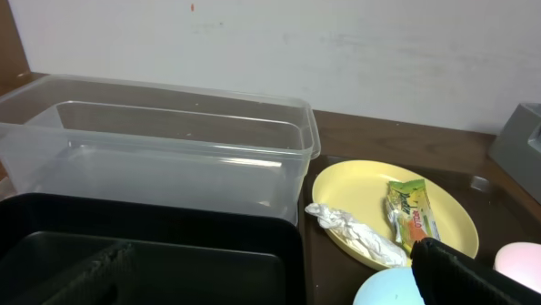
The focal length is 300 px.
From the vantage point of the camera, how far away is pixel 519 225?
36.9 centimetres

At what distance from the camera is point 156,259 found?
273mm

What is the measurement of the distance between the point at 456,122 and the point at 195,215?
0.571 m

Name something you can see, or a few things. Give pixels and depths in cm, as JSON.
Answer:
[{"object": "plate", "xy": [353, 191], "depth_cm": 38.1}, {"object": "black tray", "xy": [163, 260], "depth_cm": 27.2}, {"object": "wrapper", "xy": [409, 212], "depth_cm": 35.3}, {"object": "tub", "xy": [163, 150], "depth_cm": 25.6}]

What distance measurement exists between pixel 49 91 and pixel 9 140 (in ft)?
0.354

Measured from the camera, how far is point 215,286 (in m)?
0.257

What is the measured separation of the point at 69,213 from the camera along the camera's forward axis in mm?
279

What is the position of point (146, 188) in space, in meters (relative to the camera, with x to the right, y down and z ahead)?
(-0.123, 0.035, 0.295)

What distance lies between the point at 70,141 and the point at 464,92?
2.117ft

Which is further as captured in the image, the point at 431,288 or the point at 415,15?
the point at 415,15

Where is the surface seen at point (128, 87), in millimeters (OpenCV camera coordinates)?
(-180, -82, 374)

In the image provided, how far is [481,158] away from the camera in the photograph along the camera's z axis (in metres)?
0.510

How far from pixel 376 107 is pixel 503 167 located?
0.775ft

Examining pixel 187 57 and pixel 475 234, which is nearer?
pixel 475 234

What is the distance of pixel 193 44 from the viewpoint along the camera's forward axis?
0.556 metres

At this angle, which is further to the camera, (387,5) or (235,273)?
(387,5)

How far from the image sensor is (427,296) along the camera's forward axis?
3.29 inches

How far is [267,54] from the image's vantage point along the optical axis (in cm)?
55.6
